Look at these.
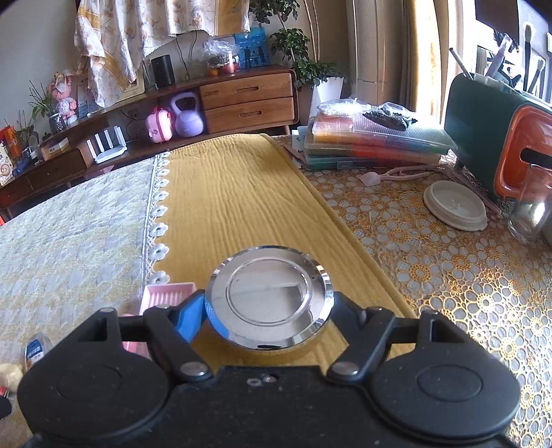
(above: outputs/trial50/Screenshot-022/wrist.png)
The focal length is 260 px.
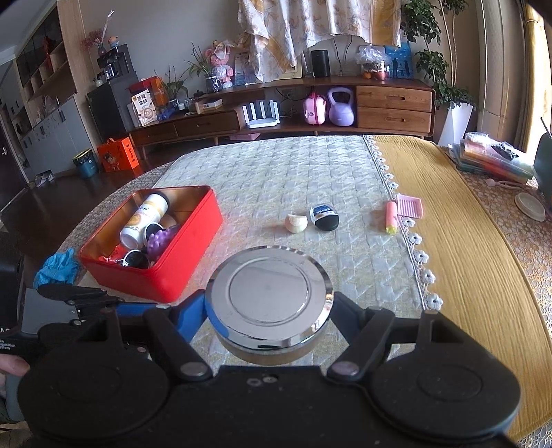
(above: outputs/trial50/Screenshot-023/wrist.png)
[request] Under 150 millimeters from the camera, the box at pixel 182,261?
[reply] No
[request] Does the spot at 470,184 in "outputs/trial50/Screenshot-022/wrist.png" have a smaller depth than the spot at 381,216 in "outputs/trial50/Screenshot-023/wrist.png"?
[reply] Yes
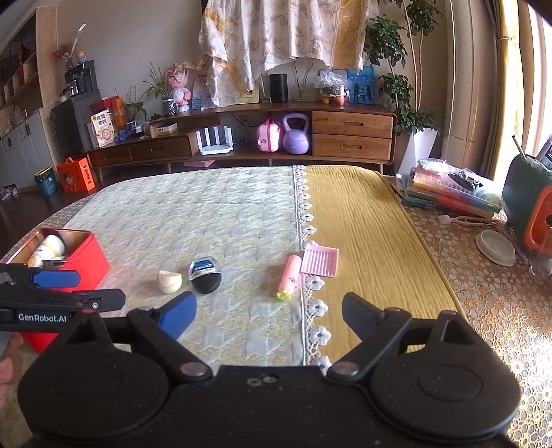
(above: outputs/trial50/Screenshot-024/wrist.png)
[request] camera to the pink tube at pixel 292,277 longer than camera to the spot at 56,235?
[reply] No
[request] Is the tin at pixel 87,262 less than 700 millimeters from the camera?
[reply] Yes
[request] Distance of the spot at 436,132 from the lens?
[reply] 1301 millimeters
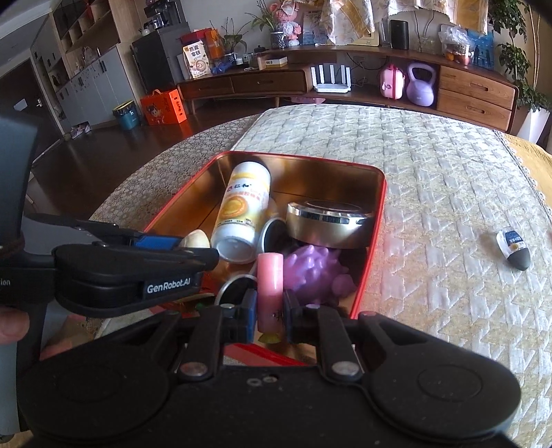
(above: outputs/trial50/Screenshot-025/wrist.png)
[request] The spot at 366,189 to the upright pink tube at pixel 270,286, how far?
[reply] 152 millimeters
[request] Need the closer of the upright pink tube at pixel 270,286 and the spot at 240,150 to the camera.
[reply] The upright pink tube at pixel 270,286
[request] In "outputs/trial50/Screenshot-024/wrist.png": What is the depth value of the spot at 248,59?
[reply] 1411 millimeters
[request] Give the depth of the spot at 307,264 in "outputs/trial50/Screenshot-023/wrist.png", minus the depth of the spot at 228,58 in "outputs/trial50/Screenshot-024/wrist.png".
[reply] -1318 millimeters
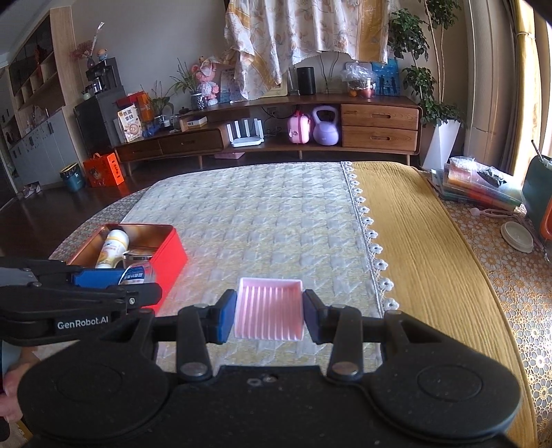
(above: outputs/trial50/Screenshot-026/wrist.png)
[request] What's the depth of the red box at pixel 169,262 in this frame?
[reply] 349 millimeters
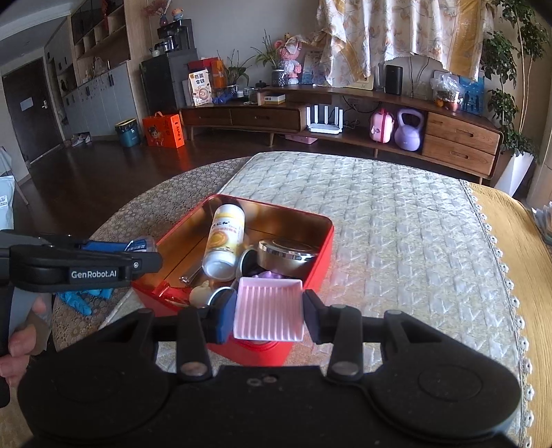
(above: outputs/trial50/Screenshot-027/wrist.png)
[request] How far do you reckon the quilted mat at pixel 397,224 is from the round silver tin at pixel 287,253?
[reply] 225 millimeters
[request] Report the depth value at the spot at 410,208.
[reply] 407 millimeters
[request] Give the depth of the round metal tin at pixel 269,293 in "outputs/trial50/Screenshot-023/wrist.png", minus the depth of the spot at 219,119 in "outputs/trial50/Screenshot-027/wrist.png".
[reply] -1803 millimeters
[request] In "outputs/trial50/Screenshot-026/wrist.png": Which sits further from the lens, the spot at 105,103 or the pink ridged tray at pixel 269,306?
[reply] The spot at 105,103
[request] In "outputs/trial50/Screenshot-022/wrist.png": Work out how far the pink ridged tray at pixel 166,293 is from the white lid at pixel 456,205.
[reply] 297 millimeters
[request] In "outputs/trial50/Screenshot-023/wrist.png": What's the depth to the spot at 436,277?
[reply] 262 millimeters
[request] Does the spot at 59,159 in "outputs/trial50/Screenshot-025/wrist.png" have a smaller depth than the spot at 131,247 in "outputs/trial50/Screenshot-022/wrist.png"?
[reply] No
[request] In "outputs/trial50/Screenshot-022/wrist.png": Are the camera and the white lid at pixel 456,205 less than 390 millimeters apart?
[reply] Yes
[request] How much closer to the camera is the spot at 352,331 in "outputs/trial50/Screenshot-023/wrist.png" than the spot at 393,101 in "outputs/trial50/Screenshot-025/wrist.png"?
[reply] 1160 millimeters
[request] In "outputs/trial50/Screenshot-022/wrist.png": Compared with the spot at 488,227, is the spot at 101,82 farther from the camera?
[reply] Yes
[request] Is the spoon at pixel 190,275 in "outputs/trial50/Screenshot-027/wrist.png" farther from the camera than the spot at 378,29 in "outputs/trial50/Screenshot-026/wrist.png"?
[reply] No
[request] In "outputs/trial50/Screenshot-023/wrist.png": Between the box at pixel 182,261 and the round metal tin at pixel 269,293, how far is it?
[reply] 233 millimeters
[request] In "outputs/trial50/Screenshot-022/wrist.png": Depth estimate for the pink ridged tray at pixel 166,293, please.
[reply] 182 millimeters
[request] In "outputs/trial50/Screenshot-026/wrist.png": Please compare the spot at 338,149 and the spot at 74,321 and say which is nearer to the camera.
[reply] The spot at 74,321
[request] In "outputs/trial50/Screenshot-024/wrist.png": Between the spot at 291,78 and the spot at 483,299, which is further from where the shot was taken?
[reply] The spot at 291,78
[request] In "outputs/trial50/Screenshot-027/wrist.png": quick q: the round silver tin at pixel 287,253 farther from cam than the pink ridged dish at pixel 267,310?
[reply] Yes
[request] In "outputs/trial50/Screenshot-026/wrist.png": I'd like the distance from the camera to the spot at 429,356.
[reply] 54 millimeters
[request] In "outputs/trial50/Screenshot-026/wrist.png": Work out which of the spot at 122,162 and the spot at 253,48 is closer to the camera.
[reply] The spot at 253,48
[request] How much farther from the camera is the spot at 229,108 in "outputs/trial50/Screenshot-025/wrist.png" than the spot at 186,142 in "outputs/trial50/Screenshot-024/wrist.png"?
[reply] 264 millimeters
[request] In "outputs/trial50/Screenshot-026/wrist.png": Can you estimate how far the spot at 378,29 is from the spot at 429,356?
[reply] 1858 millimeters
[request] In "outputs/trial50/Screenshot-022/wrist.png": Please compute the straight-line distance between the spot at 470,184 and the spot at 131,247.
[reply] 415 millimeters
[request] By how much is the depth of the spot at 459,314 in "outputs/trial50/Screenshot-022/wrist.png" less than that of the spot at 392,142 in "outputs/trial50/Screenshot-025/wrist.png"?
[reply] 205 millimeters
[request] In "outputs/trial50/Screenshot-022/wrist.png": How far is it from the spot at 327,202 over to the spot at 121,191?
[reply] 287 millimeters
